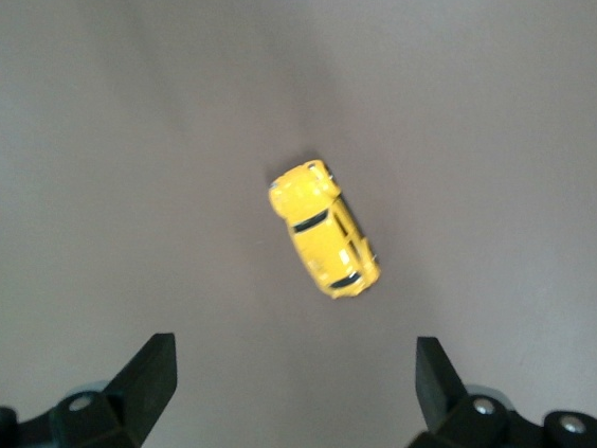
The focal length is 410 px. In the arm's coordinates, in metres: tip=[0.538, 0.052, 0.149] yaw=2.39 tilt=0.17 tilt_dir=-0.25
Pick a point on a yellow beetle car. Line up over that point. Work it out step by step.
Yellow beetle car: at (337, 254)
Spot straight below the gripper: (334, 250)
Gap right in the image ≈ 0.002 m
Gap up in the image ≈ -0.004 m
Image right, in the arm's axes = (cos(yaw), sin(yaw)) = (cos(2.39), sin(2.39)) = (-0.731, 0.683)
Image up, in the arm's axes = (-sin(yaw), cos(yaw)) = (-0.683, -0.731)
Move = gap right × image right + gap up × image up = 0.002 × (-0.731, 0.683) + (-0.004) × (-0.683, -0.731) = (0.001, 0.004) m
Target = tip + move = (0.538, 0.052) + (0.001, 0.004) = (0.539, 0.056) m
Distance to move = √(0.001² + 0.004²) = 0.004 m
Lined up before the move (within 0.02 m)? 0.004 < 0.02, so yes
